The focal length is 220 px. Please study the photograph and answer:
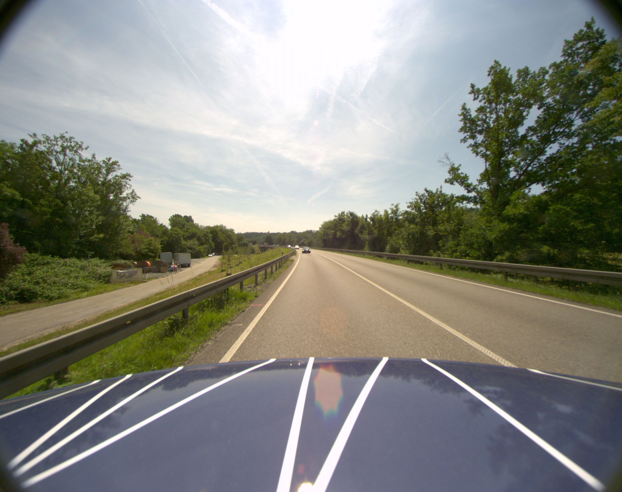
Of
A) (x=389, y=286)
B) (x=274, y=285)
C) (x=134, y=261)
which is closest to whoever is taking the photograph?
(x=389, y=286)

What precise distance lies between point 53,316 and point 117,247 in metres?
27.0

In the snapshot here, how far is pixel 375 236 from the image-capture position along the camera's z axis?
107 ft

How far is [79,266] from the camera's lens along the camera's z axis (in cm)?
2664

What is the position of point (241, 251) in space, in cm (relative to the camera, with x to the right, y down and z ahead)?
(-1640, 73, 5065)

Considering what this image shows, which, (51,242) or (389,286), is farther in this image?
(51,242)

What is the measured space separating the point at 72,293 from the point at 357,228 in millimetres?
42145

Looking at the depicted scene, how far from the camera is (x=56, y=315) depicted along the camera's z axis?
1480cm

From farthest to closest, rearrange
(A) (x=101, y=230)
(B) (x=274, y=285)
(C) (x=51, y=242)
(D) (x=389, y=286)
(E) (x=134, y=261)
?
(E) (x=134, y=261) > (A) (x=101, y=230) > (C) (x=51, y=242) > (B) (x=274, y=285) > (D) (x=389, y=286)

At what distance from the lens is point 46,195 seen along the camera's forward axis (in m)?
26.9

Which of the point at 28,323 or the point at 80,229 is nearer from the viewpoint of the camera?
the point at 28,323

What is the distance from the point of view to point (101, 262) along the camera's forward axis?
2947 centimetres

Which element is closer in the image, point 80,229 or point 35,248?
point 35,248

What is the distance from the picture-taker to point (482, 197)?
523 inches

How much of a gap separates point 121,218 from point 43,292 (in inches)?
881

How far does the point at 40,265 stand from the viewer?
872 inches

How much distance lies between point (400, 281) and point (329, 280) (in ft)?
10.5

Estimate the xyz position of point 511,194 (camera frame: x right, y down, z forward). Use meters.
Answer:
(11.17, -3.03, 12.25)

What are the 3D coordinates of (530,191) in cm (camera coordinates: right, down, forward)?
(1046, -270, 1046)

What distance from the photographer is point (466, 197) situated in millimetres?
15040

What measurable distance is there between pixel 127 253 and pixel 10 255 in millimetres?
26080

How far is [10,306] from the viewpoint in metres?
17.1

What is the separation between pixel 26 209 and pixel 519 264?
47.2 meters
